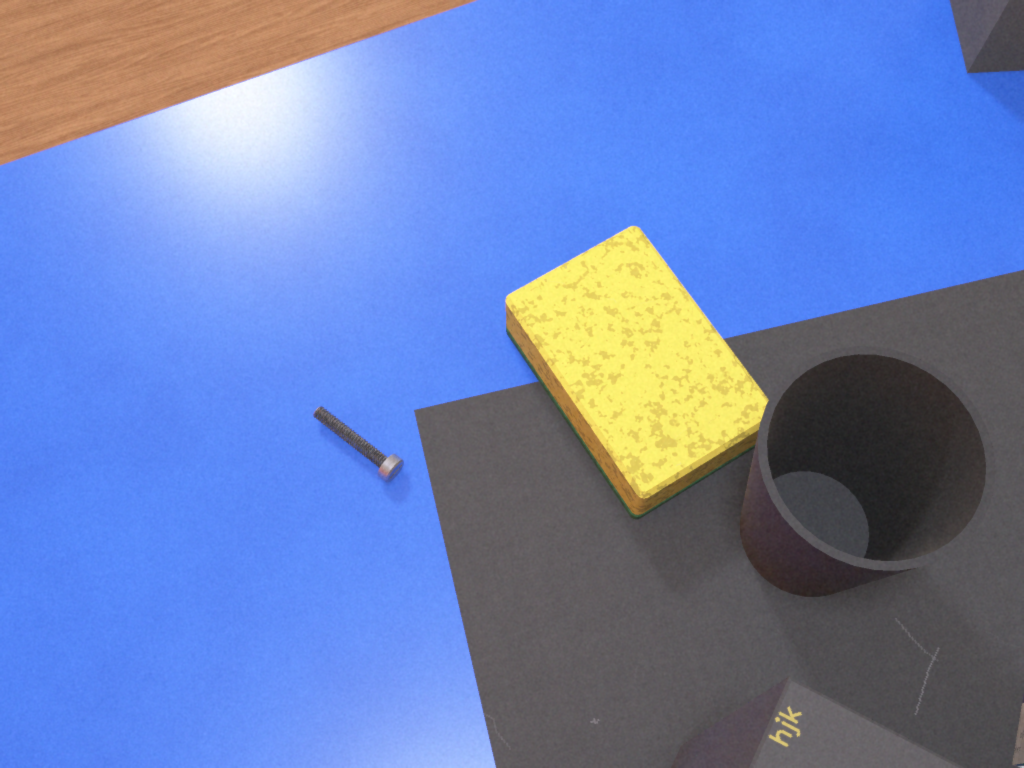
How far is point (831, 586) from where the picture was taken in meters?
0.419

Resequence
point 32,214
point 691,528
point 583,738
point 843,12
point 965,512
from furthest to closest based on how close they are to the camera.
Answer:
point 843,12 > point 32,214 > point 691,528 > point 583,738 > point 965,512

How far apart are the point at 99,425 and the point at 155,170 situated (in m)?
0.123

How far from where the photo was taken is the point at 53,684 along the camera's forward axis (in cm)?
45.0

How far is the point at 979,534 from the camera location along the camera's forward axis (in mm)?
469

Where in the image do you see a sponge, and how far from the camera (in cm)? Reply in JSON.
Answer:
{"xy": [636, 370], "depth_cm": 46.0}

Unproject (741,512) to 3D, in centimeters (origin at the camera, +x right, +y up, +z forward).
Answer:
(9.1, -5.1, 46.7)

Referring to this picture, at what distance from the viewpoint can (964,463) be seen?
0.392m

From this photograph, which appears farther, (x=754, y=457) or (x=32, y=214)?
(x=32, y=214)

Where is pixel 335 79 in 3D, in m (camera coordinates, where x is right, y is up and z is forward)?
(-0.083, 0.143, 0.552)

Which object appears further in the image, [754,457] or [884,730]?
[754,457]

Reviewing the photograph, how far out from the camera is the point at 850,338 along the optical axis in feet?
1.644

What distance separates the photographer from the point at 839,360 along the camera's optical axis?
1.294 feet

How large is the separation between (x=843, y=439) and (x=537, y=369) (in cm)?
12.4

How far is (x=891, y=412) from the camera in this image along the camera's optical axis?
1.371 feet

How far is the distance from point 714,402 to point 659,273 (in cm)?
5.9

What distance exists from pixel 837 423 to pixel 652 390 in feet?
0.231

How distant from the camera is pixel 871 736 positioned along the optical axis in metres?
0.260
